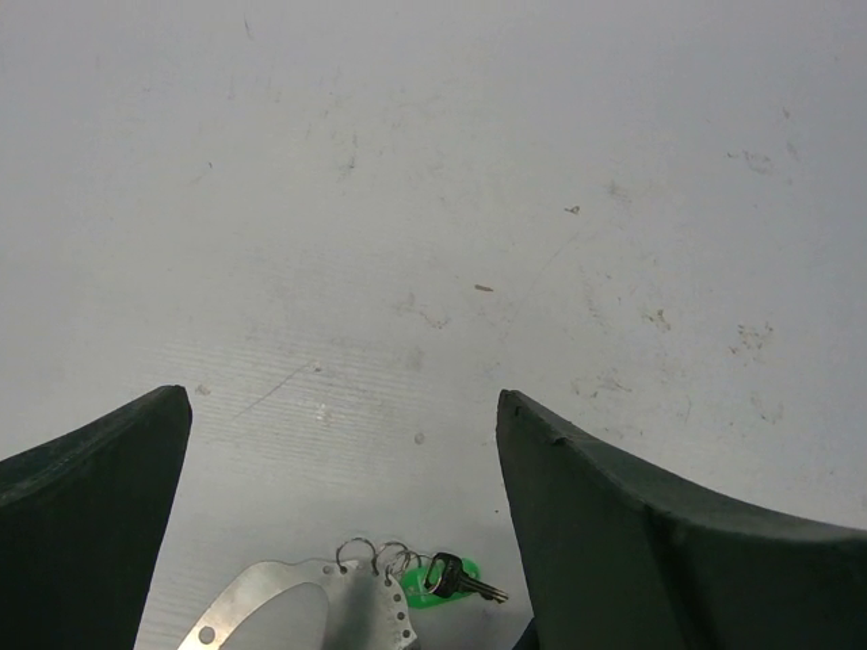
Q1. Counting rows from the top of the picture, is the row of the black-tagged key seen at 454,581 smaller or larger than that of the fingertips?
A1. Larger

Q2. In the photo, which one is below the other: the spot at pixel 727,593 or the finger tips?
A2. The spot at pixel 727,593

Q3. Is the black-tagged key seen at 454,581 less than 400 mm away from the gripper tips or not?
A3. Yes

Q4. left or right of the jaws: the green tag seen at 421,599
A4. Right

